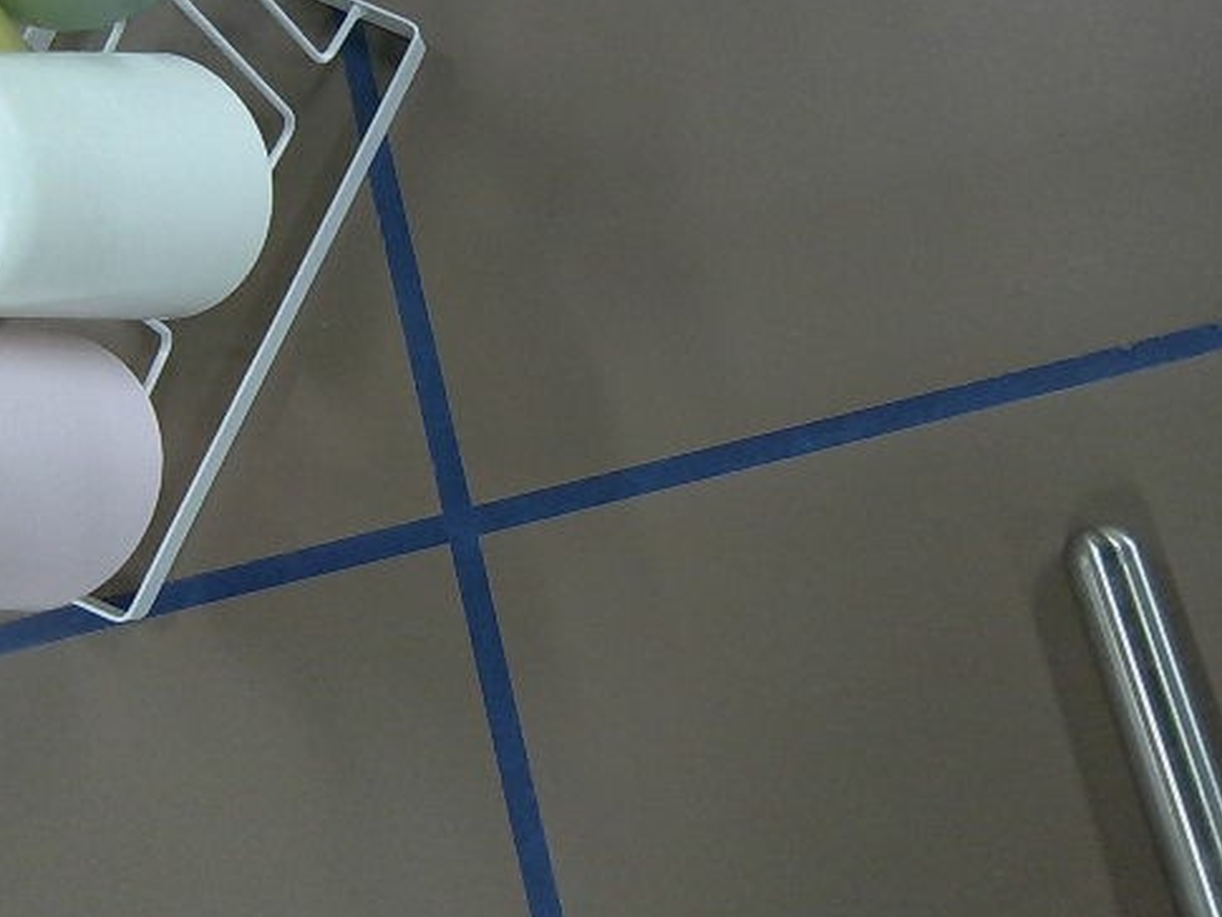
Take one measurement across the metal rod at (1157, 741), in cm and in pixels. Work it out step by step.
True size ≈ 2.4 cm
Endpoints: (1129, 751), (1205, 725)
Size in pixels = √((1205 - 1129)² + (751 - 725)²) = 80 px
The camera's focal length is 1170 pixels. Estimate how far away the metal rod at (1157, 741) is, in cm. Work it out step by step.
Distance from the camera = focal length · true size / size in pixels = 1170 · 2.4 / 80 = 35.1 cm
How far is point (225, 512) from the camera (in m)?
0.397
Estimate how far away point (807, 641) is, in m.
0.383
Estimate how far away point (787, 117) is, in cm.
41.6
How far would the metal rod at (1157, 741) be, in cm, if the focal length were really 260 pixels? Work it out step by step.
Distance from the camera = focal length · true size / size in pixels = 260 · 2.4 / 80 = 7.8 cm
